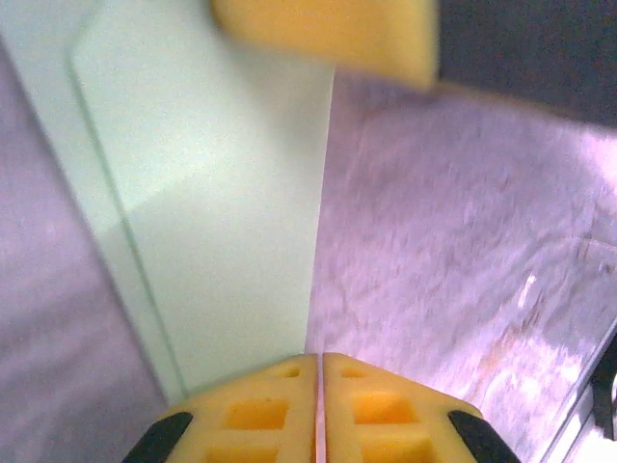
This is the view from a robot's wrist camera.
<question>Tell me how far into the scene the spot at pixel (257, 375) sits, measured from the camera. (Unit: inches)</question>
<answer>About 3.0 inches from the camera.</answer>
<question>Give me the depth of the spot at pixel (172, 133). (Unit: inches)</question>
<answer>That's 2.6 inches.</answer>
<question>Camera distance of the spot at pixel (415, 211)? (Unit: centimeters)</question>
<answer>Its depth is about 10.8 centimeters.</answer>
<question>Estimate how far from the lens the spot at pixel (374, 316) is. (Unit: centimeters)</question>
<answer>It's 10.6 centimeters away.</answer>
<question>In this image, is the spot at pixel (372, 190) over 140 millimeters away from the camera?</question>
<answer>no</answer>
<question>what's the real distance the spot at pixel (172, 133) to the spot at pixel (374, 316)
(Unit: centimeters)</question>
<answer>The distance is about 7.1 centimeters.</answer>
